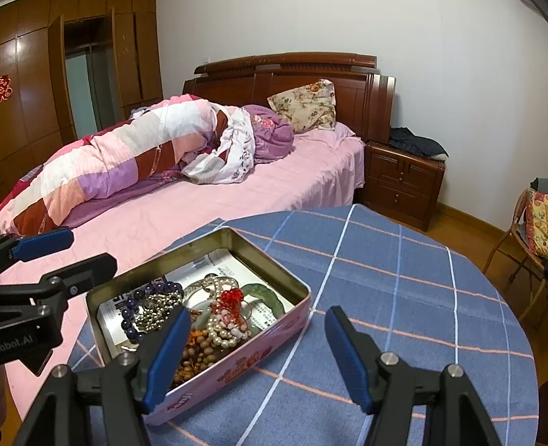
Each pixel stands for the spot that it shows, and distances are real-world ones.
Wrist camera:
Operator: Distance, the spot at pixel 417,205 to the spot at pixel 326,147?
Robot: Approx. 0.68 meters
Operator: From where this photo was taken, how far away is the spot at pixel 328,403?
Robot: Approx. 0.17 meters
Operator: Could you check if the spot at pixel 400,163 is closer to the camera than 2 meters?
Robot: Yes
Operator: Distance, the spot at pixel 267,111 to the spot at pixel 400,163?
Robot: Approx. 0.85 meters
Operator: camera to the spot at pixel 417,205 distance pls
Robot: Approx. 1.38 meters
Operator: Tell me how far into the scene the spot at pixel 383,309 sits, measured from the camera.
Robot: Approx. 0.25 meters
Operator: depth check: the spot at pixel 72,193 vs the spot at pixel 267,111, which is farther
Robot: The spot at pixel 267,111
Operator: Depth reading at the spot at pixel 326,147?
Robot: Approx. 1.32 meters
